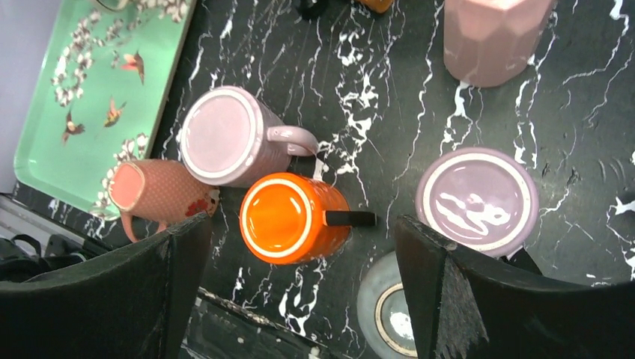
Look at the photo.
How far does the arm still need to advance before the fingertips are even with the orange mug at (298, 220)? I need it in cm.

7.3

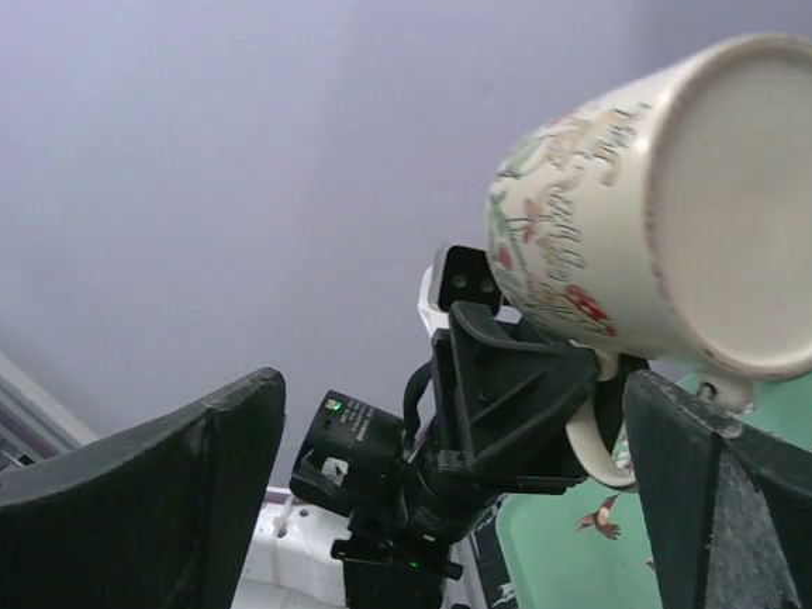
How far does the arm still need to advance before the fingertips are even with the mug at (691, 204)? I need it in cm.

4.9

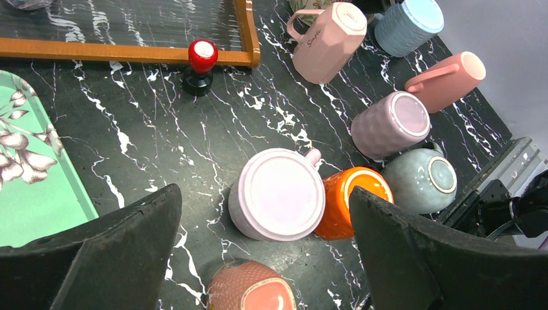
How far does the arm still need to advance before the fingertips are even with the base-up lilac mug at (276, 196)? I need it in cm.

7.6

